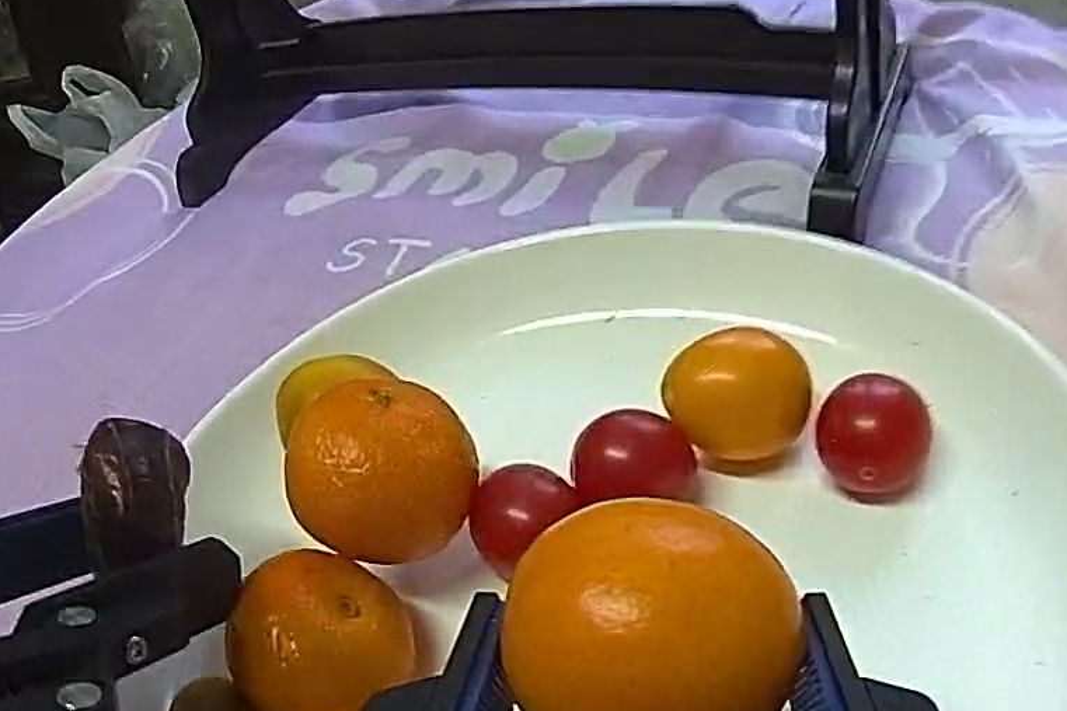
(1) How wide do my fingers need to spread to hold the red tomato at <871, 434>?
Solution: ~29 mm
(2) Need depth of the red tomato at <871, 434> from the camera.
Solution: ~204 mm
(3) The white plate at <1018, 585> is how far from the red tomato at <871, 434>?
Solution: ~51 mm
